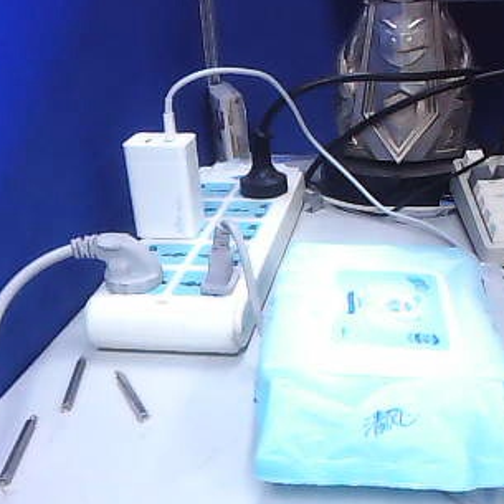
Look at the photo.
Question: How wide is the white charger where the fingers would close on it?
Answer: 4.9 centimetres

Question: Estimate how far from the lens the white charger is.
Answer: 51.6 centimetres

Question: What's the span of the white charger along its longest direction?
Answer: 7.5 centimetres

